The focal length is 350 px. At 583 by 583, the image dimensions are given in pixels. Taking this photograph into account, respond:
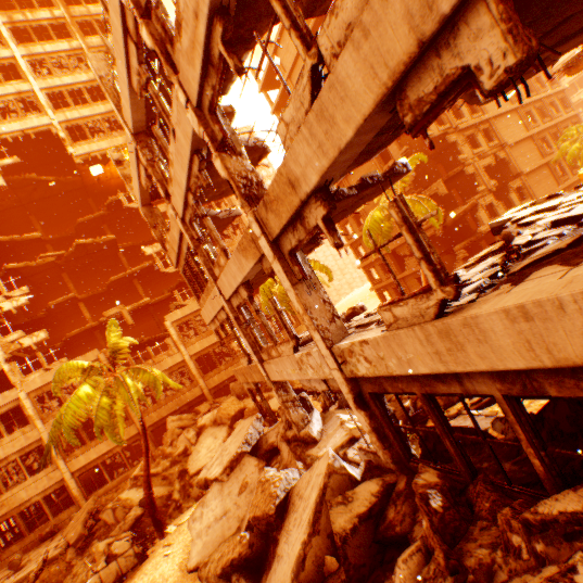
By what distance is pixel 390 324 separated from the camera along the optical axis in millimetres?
4989

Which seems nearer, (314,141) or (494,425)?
(314,141)

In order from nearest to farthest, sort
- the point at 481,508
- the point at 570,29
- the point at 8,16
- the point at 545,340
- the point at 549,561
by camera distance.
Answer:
the point at 545,340
the point at 549,561
the point at 481,508
the point at 570,29
the point at 8,16

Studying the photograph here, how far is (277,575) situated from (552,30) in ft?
31.7

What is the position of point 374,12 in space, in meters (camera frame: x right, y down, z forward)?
(0.73, -2.45, 3.14)

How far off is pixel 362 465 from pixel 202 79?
817 centimetres

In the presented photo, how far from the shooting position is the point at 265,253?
7079mm

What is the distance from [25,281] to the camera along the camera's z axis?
97.6 feet

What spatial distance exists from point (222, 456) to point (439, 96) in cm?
1333

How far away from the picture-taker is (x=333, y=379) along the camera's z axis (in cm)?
744

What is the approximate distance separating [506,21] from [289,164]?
123 inches

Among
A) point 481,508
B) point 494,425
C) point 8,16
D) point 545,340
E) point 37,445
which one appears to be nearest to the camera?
point 545,340

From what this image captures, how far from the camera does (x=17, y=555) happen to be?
18.8m

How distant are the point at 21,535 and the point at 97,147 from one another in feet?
95.2

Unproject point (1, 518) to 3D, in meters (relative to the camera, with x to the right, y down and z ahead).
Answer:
(-17.68, 13.91, 21.13)

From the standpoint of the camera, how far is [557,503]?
355 centimetres

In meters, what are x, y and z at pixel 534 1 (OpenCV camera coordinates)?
(2.15, -2.55, 3.13)

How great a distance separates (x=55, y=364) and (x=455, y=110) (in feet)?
137

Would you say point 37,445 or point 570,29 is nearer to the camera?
point 570,29

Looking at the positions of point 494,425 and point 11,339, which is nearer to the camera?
point 494,425

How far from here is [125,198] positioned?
94.3 feet

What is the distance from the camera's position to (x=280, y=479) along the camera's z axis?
8.21 m

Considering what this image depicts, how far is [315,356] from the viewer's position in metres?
7.47
